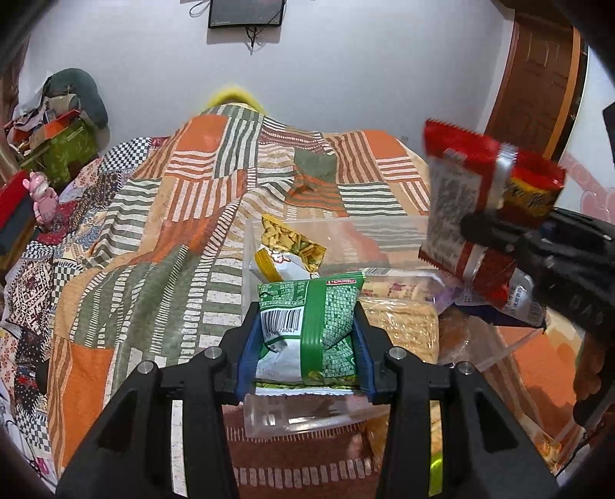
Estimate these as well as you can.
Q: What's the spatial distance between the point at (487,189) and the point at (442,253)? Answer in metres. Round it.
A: 0.06 m
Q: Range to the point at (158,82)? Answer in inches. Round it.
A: 36 in
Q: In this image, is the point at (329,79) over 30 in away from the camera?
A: yes
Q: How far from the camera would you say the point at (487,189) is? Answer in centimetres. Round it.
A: 9 cm
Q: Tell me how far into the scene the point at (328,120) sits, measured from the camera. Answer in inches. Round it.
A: 55 in
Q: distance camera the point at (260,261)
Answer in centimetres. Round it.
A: 14 cm
